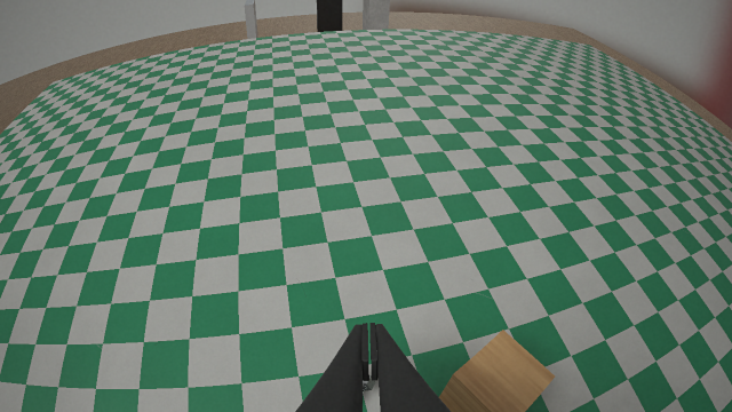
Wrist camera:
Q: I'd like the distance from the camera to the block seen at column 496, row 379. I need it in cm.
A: The camera sees the block seen at column 496, row 379 at a depth of 12.8 cm.
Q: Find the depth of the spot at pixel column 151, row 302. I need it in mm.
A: Along the camera's viewing axis, the spot at pixel column 151, row 302 is 183 mm out.
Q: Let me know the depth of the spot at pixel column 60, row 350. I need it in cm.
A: The range from the camera to the spot at pixel column 60, row 350 is 14.9 cm.
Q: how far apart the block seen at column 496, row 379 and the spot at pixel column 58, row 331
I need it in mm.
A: distance from the block seen at column 496, row 379 to the spot at pixel column 58, row 331 is roughly 240 mm
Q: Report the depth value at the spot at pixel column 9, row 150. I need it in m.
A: In this image, the depth of the spot at pixel column 9, row 150 is roughly 0.313 m.
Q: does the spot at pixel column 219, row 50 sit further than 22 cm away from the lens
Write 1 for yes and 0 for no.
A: 1
